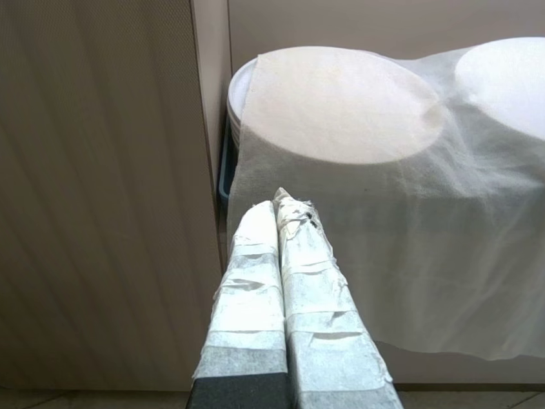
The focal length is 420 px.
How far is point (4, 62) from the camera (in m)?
0.297
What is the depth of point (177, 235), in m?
0.413
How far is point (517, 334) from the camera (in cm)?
50.4
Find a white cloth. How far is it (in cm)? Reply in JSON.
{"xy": [476, 186], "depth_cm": 39.2}
